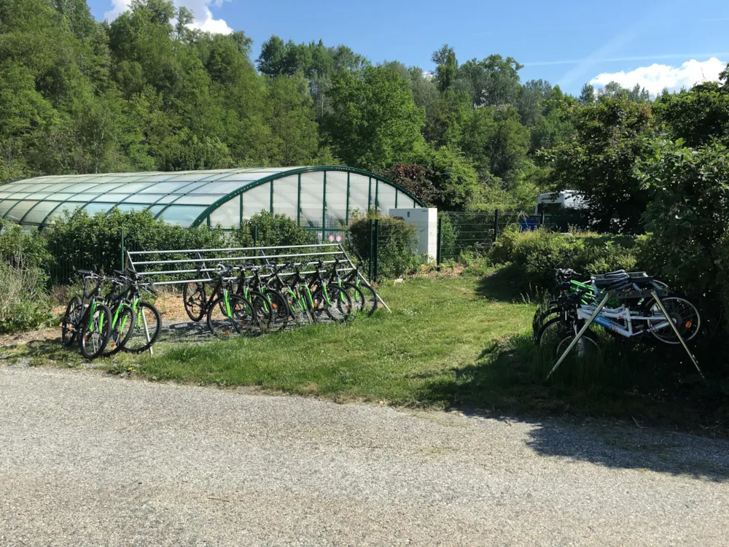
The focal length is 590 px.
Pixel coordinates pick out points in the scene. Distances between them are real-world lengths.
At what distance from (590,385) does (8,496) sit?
4.72m

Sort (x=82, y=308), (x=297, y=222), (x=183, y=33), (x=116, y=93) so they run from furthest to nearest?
1. (x=183, y=33)
2. (x=116, y=93)
3. (x=297, y=222)
4. (x=82, y=308)

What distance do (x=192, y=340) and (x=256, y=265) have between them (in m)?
2.14

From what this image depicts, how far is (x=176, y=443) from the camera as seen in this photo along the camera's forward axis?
4.49 metres

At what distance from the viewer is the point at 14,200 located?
2192cm

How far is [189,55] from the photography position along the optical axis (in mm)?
58500

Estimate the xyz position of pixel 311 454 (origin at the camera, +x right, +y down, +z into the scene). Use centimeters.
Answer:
(-38, 131, 430)

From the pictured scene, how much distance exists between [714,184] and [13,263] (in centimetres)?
1086

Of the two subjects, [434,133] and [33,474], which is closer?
[33,474]

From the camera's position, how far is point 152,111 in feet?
161

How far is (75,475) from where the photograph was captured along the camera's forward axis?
3842mm

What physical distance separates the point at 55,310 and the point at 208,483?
25.0 feet

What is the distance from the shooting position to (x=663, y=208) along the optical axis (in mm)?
5426

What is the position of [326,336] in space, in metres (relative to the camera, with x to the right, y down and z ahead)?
(-0.52, 0.87, 8.22)

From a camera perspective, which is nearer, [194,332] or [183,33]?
[194,332]

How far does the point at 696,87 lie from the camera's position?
15.9m

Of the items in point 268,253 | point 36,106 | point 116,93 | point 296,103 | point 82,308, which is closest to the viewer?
point 82,308

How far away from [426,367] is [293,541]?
12.6 feet

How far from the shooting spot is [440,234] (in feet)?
54.9

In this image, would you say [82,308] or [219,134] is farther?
[219,134]

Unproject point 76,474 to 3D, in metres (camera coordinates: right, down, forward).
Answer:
(-1.88, 1.31, 3.87)

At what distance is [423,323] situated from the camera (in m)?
9.25

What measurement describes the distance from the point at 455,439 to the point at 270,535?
1.96 metres
